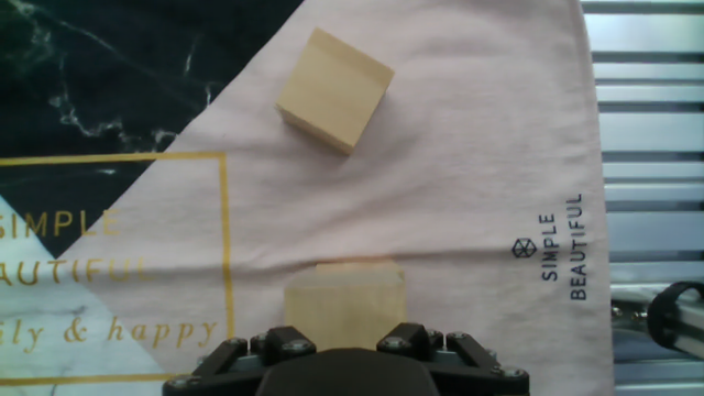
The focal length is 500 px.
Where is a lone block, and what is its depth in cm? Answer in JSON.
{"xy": [334, 89], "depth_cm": 32.6}
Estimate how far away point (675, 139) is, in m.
0.397
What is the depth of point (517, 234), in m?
0.385
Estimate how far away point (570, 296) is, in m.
0.385
